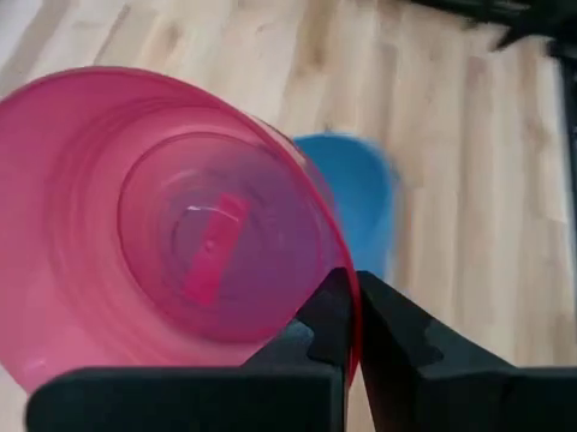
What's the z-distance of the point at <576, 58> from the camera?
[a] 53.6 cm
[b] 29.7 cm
[a]

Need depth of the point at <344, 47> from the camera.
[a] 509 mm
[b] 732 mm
[a]

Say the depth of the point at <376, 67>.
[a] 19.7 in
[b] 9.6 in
[a]

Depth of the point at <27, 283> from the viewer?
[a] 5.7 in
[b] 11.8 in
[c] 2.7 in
[a]

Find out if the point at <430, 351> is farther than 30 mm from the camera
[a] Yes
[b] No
[a]

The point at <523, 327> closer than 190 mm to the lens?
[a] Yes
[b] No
[b]

